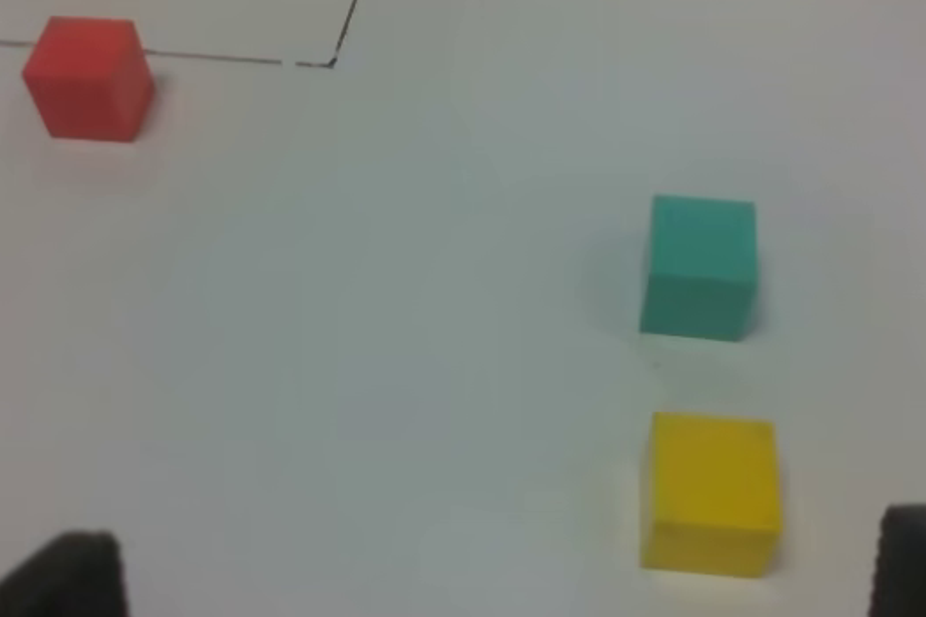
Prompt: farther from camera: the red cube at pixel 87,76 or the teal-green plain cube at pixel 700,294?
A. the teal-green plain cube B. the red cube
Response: B.

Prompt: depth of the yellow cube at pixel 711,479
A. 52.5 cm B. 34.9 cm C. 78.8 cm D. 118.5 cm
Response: B.

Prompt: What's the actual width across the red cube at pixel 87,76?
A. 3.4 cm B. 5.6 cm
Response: B.

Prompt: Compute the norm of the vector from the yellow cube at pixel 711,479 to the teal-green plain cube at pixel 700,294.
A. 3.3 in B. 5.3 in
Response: A.

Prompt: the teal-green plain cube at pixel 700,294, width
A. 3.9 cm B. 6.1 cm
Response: A.

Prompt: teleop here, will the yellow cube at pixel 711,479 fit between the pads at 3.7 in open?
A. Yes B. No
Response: A.

